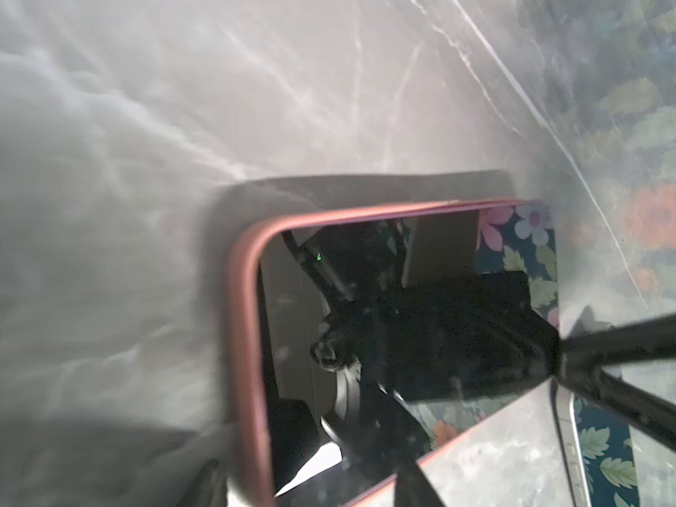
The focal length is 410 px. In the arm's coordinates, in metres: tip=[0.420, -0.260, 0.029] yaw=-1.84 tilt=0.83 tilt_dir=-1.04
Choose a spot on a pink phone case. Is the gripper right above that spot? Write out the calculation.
Pink phone case: pixel (248, 249)
Where the gripper would land: (292, 478)
Error right in the image ≈ -0.014 m
Error up in the image ≈ 0.051 m
Image right, in the arm's axes = (cos(yaw), sin(yaw)) = (cos(-1.84), sin(-1.84)) = (-0.266, -0.964)
Image up, in the arm's axes = (-sin(yaw), cos(yaw)) = (0.964, -0.266)
Move = error right · image right + error up · image up = -0.014 · (-0.266, -0.964) + 0.051 · (0.964, -0.266) = (0.053, 0.000) m
Target = tip + move = (0.420, -0.260) + (0.053, 0.000) = (0.473, -0.260) m
Distance to move = √(0.053² + 0.000²) = 0.053 m
Lined up (within 0.02 m)? 0.053 ≥ 0.02, so no
